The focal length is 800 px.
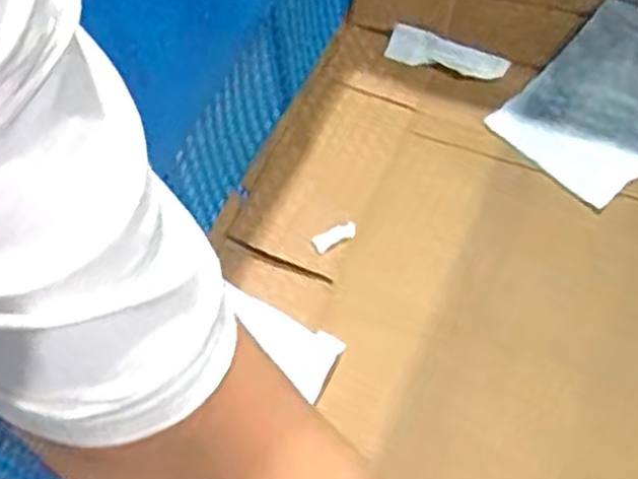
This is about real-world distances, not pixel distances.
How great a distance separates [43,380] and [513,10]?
617 millimetres

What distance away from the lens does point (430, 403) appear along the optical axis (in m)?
0.597

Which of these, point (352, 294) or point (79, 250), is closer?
point (79, 250)

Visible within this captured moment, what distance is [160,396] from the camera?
0.215 meters

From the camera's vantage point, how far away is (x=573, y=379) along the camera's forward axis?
60.0 centimetres

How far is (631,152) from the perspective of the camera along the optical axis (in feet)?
2.172

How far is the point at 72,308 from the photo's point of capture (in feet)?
0.621

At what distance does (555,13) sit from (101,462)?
59.8 cm

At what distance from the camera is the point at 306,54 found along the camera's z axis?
0.697 metres

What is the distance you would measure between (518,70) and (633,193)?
151 mm

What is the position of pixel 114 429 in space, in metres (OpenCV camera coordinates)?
(-0.054, 0.050, 0.212)

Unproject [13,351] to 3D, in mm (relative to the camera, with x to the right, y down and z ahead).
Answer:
(-71, 26, 189)

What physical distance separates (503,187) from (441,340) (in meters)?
0.145

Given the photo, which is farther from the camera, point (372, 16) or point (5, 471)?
point (372, 16)

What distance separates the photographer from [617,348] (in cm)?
60.7

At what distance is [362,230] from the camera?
2.141ft

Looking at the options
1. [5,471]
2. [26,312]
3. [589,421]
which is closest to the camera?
[26,312]

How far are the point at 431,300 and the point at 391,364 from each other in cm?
6.6

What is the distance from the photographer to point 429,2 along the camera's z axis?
739 mm

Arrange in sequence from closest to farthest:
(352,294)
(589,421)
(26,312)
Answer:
(26,312) → (589,421) → (352,294)

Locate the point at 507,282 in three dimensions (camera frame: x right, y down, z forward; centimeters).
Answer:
(15.2, 3.5, 64.6)

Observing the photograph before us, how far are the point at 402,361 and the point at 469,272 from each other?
0.097 meters

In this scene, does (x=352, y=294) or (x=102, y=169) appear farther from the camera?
(x=352, y=294)
